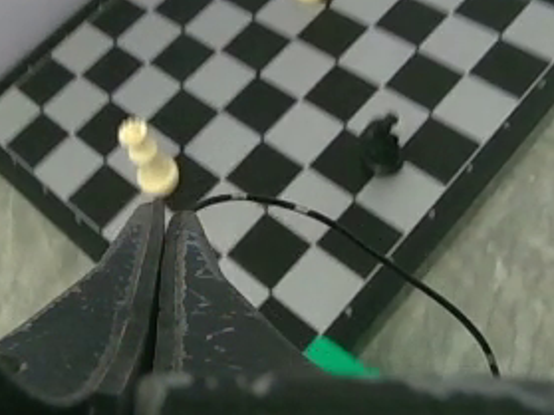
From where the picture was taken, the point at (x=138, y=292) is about 4.0 inches away.
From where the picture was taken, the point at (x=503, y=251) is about 17.3 inches away.
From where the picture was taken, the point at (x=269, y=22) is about 20.5 inches away.
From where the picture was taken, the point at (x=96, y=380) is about 2.9 inches away.
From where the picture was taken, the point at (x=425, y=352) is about 16.5 inches away.
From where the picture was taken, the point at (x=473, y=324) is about 16.6 inches away.
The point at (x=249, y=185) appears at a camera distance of 18.1 inches.
